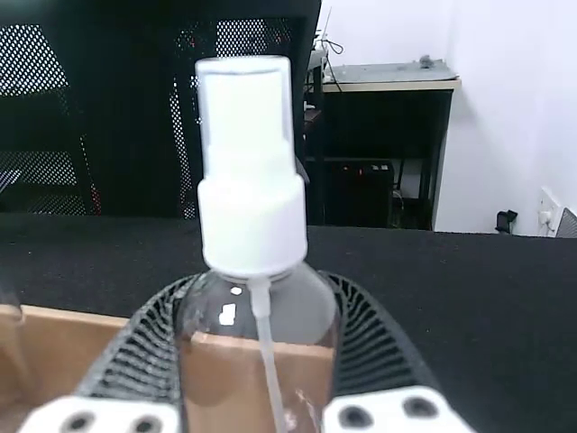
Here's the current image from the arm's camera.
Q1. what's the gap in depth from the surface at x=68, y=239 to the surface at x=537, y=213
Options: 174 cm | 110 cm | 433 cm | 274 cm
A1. 110 cm

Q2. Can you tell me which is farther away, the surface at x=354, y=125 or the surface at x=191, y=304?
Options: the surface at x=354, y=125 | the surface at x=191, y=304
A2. the surface at x=354, y=125

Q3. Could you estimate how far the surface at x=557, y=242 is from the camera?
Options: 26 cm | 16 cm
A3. 26 cm

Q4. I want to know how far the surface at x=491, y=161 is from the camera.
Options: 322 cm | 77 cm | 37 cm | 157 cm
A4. 157 cm

